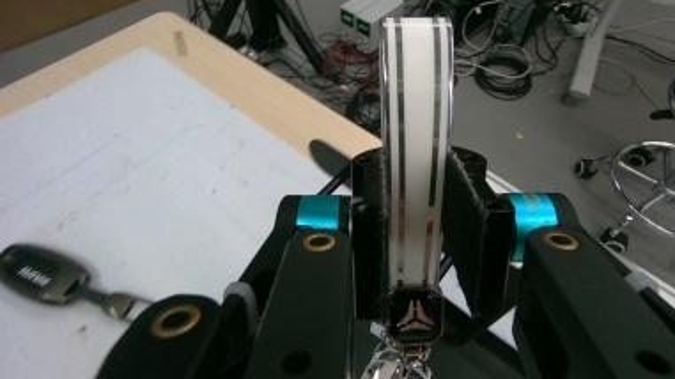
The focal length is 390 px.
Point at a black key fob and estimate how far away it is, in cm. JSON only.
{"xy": [39, 273], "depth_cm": 32.8}
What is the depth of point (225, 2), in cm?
127.5
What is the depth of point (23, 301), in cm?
32.9
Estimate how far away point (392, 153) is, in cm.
9.2
